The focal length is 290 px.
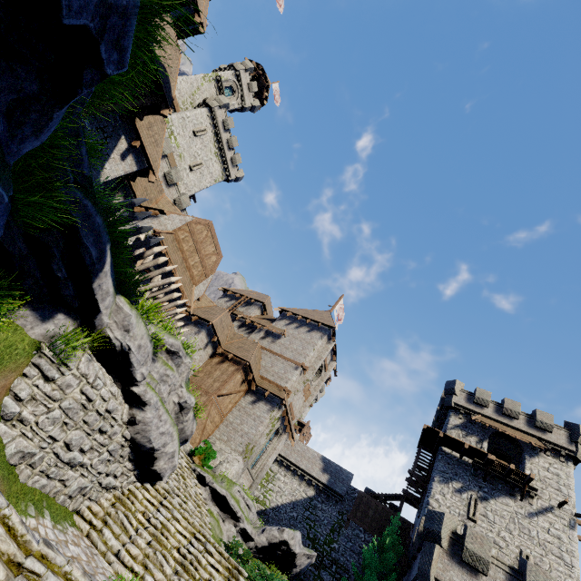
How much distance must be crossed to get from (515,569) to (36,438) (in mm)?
24816

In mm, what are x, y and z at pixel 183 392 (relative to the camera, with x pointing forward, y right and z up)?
(11734, -4309, -4125)

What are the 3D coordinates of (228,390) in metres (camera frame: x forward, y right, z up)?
(22.50, -4.82, -7.77)

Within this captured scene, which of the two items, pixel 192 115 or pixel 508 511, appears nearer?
pixel 508 511

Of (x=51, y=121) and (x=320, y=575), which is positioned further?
(x=320, y=575)

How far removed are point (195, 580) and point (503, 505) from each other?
86.7 feet

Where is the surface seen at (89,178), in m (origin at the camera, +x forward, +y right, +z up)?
(5.80, -4.02, 2.24)

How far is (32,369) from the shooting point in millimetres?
6414

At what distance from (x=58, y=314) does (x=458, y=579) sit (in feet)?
79.1

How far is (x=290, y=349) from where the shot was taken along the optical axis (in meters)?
28.0

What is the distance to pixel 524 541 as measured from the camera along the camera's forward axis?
21828mm

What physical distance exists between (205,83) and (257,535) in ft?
172

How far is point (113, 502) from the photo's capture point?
9773 millimetres

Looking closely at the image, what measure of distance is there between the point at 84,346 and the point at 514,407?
36.2 m

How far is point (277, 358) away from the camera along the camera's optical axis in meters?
27.4

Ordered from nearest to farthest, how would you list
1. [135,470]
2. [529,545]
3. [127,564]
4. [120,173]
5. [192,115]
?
1. [127,564]
2. [135,470]
3. [120,173]
4. [529,545]
5. [192,115]

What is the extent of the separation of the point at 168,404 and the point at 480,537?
20403mm

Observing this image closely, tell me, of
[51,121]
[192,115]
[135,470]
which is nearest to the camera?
[51,121]

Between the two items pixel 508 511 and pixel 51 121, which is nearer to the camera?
pixel 51 121

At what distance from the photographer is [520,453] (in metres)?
27.1

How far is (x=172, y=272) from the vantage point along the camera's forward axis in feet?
60.4

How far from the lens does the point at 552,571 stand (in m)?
20.5

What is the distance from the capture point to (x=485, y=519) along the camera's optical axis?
2308 cm
